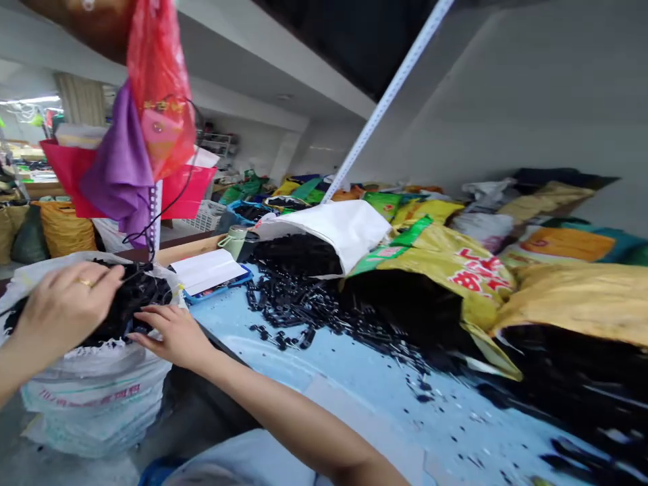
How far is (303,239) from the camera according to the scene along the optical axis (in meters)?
1.127

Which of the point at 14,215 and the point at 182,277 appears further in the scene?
the point at 14,215

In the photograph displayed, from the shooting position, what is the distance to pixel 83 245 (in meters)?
1.297

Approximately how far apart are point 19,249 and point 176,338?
2659mm

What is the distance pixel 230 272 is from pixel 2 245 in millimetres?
2447

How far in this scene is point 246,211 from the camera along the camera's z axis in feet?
3.658

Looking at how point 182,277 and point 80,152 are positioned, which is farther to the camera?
point 182,277

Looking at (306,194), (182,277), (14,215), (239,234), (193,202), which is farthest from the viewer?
(306,194)

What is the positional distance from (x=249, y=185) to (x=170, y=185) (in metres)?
3.614

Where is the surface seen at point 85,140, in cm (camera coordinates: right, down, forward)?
(-38.9, -25.3, 24.1)

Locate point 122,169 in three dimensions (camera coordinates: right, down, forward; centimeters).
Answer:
(-29.8, -16.4, 24.8)

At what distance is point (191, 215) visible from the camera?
501 millimetres

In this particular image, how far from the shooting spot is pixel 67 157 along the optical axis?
223mm

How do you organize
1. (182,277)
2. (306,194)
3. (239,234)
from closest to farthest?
(182,277)
(239,234)
(306,194)

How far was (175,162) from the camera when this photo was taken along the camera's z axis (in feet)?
1.159

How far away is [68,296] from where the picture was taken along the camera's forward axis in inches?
4.44

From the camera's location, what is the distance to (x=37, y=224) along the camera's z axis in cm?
104.8

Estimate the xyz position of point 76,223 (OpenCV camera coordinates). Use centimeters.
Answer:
(-207.6, -25.4, 120.1)

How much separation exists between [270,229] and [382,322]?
23.36 inches

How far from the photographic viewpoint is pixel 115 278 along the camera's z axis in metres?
0.162

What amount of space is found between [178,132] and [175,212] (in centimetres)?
24.9

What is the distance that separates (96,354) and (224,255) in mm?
482
